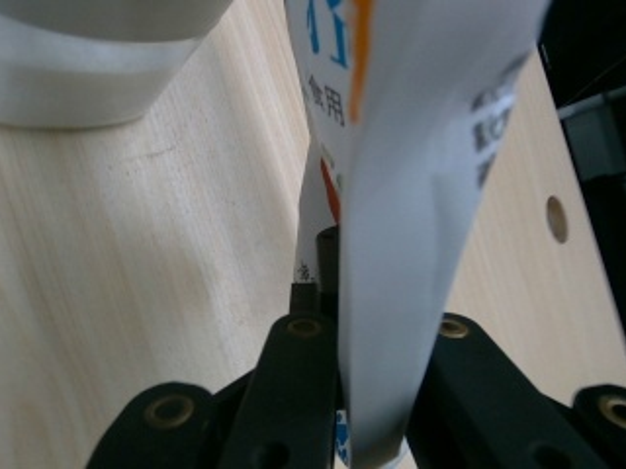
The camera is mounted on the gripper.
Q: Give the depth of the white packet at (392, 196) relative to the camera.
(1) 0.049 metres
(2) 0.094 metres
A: (1) 0.049 metres
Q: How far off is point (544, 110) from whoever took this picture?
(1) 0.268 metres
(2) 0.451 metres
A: (2) 0.451 metres
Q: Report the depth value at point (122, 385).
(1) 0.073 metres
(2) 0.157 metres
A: (2) 0.157 metres
